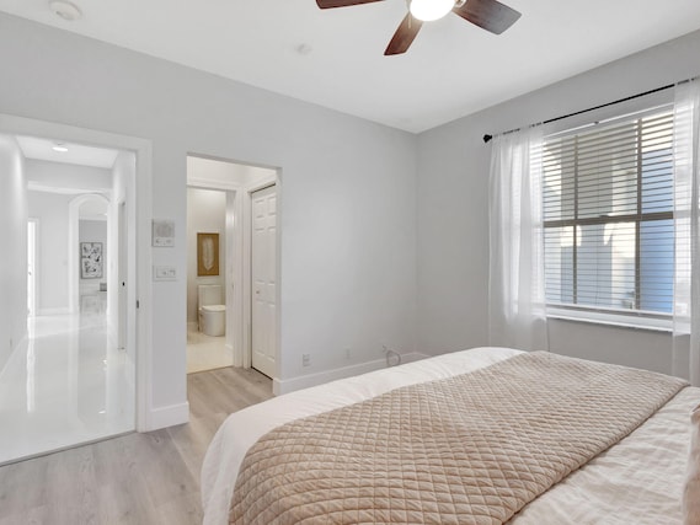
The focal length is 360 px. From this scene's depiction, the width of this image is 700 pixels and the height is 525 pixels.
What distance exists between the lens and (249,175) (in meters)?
3.98

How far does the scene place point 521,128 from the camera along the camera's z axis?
3228 millimetres

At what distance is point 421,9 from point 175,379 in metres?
2.78

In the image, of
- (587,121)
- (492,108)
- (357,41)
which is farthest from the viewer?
(492,108)

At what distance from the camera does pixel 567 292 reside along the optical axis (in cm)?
310

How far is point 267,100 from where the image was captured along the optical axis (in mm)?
3124

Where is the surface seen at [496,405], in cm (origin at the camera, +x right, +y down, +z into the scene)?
(54, 53, 137)

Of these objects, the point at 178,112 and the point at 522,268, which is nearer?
the point at 178,112

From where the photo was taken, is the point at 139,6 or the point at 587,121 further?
the point at 587,121

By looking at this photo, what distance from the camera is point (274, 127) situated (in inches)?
125

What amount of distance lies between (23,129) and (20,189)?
3658 millimetres

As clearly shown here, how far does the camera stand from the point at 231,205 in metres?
4.27

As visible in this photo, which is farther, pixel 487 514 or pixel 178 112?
pixel 178 112

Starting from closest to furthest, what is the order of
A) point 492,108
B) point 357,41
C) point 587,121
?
point 357,41 → point 587,121 → point 492,108

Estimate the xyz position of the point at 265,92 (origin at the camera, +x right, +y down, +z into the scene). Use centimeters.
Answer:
(-74, -146, 311)

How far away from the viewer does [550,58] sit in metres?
2.72

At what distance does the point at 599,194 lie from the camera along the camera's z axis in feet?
9.52

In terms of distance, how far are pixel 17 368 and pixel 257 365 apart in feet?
8.59

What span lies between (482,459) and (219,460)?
2.90 feet

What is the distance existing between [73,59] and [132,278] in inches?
75.7

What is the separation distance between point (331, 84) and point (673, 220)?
2648 millimetres

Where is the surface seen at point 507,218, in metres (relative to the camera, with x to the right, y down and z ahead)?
(1.38, -0.39, 3.28)

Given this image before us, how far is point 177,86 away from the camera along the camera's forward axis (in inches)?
105
